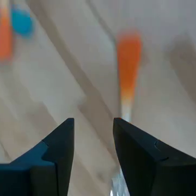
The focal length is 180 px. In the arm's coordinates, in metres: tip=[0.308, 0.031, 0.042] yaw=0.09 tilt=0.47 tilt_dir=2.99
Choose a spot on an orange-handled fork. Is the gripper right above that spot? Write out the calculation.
Orange-handled fork: pixel (128, 71)
Where the gripper would land: (117, 106)
Error right in the image ≈ 0.007 m
Error up in the image ≈ 0.030 m
Image right, in the arm's axes = (cos(yaw), sin(yaw)) = (cos(0.09), sin(0.09)) = (0.996, 0.090)
Image up, in the arm's axes = (-sin(yaw), cos(yaw)) = (-0.090, 0.996)
Move = error right * image right + error up * image up = 0.007 * (0.996, 0.090) + 0.030 * (-0.090, 0.996) = (0.004, 0.031) m
Goal = tip + move = (0.308, 0.031) + (0.004, 0.031) = (0.312, 0.062) m
Length of the move = sqrt(0.004^2 + 0.031^2) = 0.031 m
Lined up (within 0.02 m)? 0.031 >= 0.02, so no
